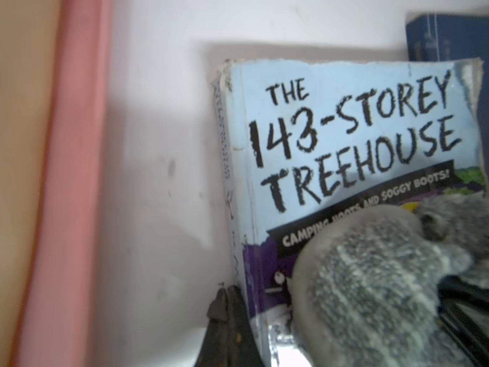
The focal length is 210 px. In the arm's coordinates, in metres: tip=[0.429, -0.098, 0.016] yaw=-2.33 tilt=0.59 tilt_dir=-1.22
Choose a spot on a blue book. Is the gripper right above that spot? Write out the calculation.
Blue book: at (444, 37)
Going straight down, the gripper lands at: (222, 291)
Offset right in the picture ≈ 0.136 m
Offset up in the picture ≈ 0.134 m
Picture right, in the arm's axes = (cos(yaw), sin(yaw)) = (cos(-2.33), sin(-2.33)) = (-0.688, -0.725)
Picture up, in the arm's axes = (-sin(yaw), cos(yaw)) = (0.725, -0.688)
Move = offset right * picture right + offset up * picture up = 0.136 * (-0.688, -0.725) + 0.134 * (0.725, -0.688) = (0.004, -0.191) m
Goal = tip + move = (0.429, -0.098) + (0.004, -0.191) = (0.433, -0.289) m
Distance to move = sqrt(0.004^2 + (-0.191)^2) = 0.191 m
Lined up (within 0.02 m)? 0.191 >= 0.02, so no
